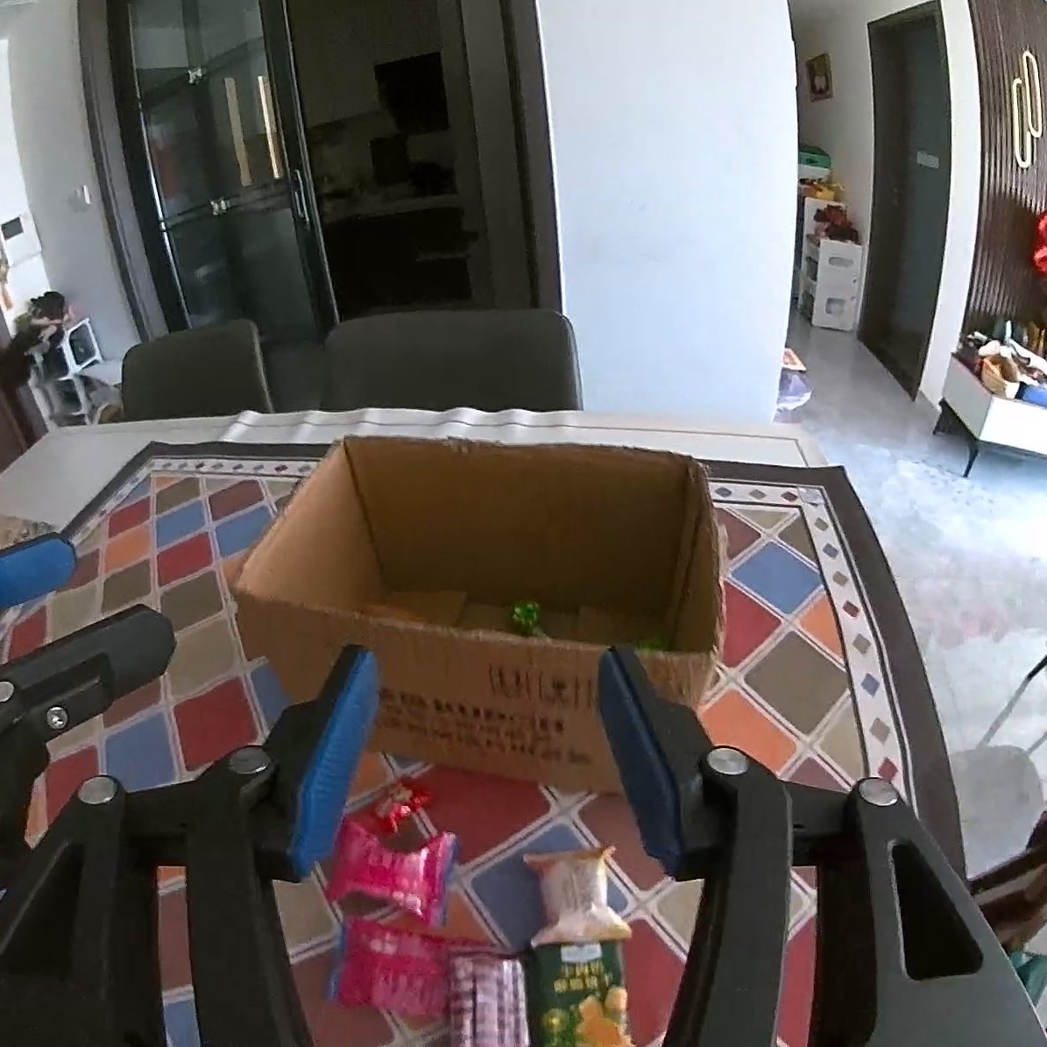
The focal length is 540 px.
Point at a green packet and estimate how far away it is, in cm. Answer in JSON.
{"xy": [564, 969], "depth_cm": 19.9}
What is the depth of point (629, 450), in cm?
30.9
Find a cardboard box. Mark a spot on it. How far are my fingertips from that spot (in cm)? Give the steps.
Where the fingertips would meet: at (491, 661), depth ≈ 12.9 cm
Cardboard box: at (408, 550), depth ≈ 40.0 cm
Ahead = object depth − fingertip depth = 40.0 − 12.9 = 27.1 cm
Right of the fingertips ≈ -6.0 cm
Down from the fingertips ≈ -0.8 cm
Straight-line distance = √(ahead² + right² + down²) = √(27.1² + (-6.0)² + (-0.8)²) = 27.8 cm
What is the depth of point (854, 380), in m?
2.262
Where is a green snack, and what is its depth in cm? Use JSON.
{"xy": [525, 613], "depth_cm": 37.9}
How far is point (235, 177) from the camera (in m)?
1.364
